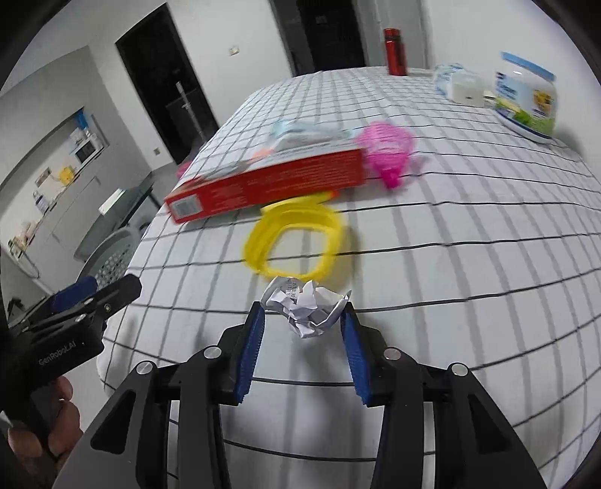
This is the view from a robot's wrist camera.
**Question:** Compute the depth of the crumpled white paper ball in camera coordinates.
**Answer:** 4.2 in

**Question:** I'm curious how wide the crumpled white paper ball is.
**Answer:** 1.6 in

**Question:** Pick the farther one: the red box or the checked tablecloth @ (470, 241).
**Answer:** the red box

